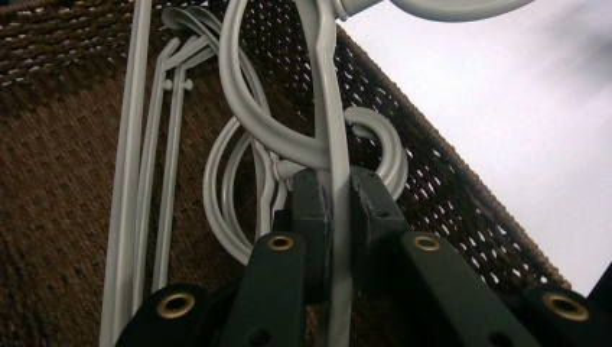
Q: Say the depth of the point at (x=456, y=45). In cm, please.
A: It's roughly 39.1 cm from the lens.
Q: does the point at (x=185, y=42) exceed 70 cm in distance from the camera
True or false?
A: False
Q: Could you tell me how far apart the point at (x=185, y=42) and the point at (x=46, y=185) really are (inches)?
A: 7.2 in
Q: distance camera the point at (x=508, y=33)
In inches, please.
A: Close to 16.3 in.
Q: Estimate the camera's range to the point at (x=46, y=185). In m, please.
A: The depth is 0.253 m.
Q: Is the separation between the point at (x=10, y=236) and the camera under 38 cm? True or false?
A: True
